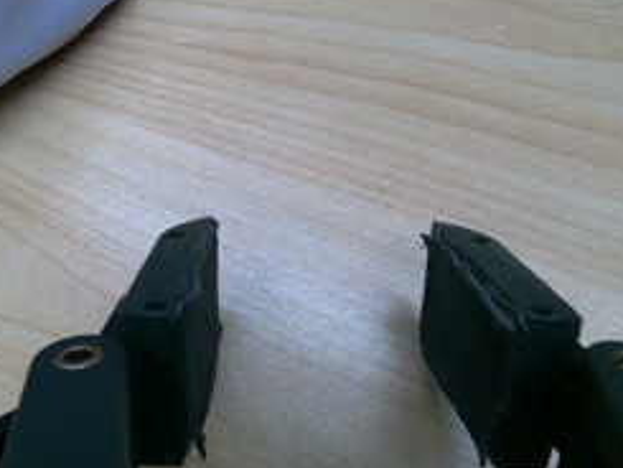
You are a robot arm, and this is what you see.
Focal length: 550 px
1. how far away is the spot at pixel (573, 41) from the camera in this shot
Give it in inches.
6.2in.
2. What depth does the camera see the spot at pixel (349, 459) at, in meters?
0.096m.
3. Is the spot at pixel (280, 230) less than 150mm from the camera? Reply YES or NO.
YES.
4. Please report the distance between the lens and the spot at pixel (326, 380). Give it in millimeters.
103mm.
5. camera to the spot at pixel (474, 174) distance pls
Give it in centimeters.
13.1cm.
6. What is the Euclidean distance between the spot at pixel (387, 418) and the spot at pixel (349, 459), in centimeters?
1.0cm.
